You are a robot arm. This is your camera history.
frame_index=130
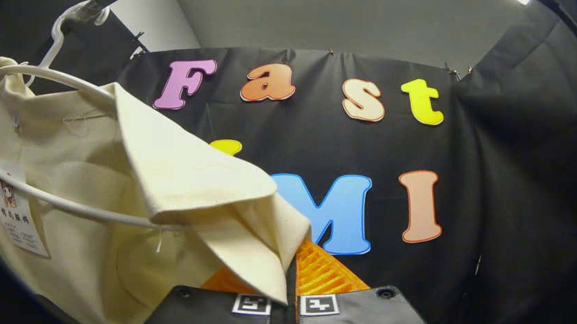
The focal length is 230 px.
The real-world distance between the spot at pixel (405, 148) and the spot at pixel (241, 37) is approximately 215 centimetres.
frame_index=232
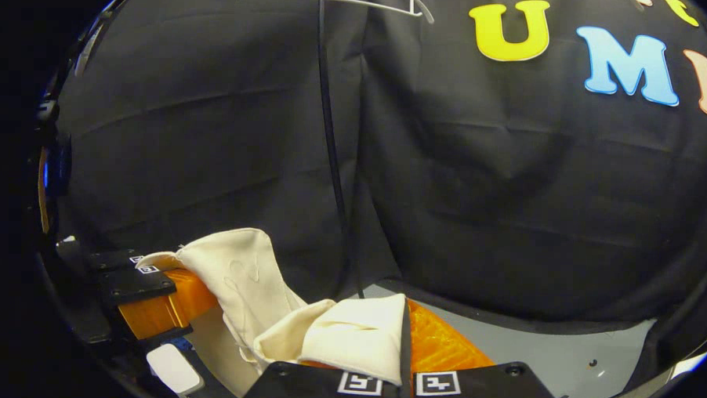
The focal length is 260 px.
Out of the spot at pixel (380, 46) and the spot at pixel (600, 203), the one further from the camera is the spot at pixel (380, 46).
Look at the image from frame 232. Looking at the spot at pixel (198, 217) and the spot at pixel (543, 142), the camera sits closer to the spot at pixel (543, 142).
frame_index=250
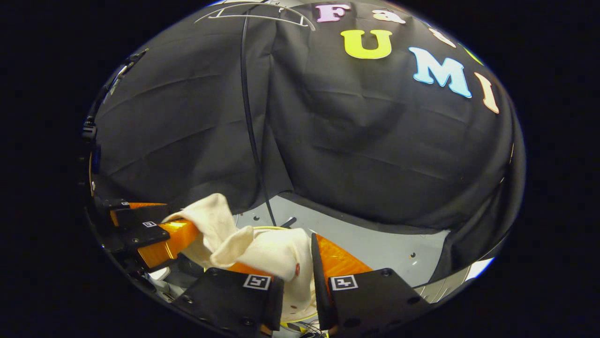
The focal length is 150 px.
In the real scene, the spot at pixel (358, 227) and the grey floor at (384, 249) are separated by 23 centimetres, point to point.
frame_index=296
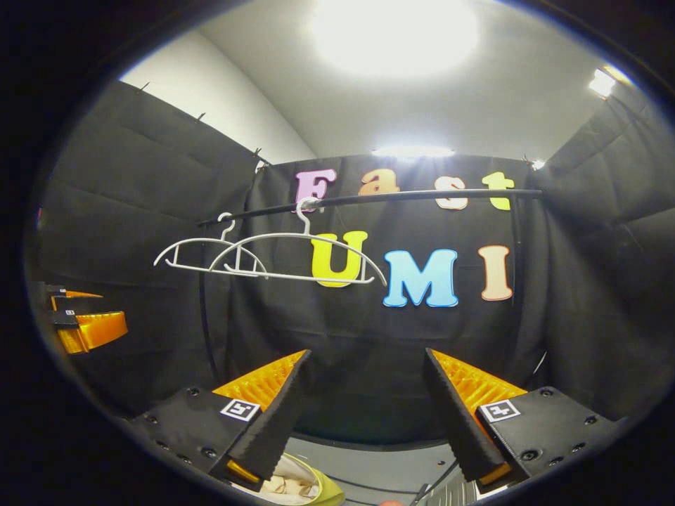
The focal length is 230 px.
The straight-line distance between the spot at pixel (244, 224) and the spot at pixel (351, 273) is 78 centimetres.
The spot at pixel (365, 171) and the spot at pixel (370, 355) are 110 centimetres apart.
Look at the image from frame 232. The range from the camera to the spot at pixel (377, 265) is 109 centimetres.
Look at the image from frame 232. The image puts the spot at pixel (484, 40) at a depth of 59 centimetres.
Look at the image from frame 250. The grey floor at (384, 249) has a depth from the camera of 63 centimetres.
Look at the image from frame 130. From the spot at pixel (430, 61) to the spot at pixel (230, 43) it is 231 centimetres.
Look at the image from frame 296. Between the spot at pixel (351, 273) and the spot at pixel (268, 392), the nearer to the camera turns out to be the spot at pixel (268, 392).
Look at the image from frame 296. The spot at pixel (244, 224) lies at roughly 132 centimetres from the camera.
